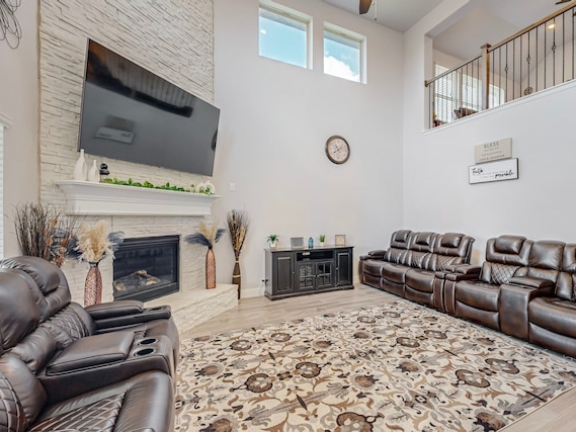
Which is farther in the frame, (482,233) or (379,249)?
(379,249)

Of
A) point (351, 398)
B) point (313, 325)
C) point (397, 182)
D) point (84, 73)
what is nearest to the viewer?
point (351, 398)

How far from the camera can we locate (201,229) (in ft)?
13.2

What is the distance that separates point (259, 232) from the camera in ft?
15.3

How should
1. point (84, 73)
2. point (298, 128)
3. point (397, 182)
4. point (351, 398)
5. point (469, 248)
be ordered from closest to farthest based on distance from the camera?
point (351, 398)
point (84, 73)
point (469, 248)
point (298, 128)
point (397, 182)

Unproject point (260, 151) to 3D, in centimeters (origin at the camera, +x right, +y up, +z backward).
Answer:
(-45, 107, -469)

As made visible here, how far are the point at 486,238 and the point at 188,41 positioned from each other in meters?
5.24

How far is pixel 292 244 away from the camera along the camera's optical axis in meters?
4.79

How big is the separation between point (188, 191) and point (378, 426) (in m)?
3.25

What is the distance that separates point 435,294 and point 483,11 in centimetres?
563

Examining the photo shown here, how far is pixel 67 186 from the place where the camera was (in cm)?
262

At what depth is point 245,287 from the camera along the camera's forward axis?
456cm

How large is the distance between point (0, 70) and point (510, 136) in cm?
560

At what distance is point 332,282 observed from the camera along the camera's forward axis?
4835mm

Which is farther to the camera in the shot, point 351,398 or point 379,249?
point 379,249

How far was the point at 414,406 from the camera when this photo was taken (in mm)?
1911

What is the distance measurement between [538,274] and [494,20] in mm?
5458

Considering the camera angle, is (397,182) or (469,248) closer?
(469,248)

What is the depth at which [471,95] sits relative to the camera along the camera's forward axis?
6730 mm

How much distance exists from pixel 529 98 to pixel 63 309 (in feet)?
18.4

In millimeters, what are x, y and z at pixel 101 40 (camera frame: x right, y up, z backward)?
(-1922, 1809, -2984)

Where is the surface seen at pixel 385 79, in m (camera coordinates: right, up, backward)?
(2.00, 2.80, -5.79)

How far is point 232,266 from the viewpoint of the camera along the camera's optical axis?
177 inches
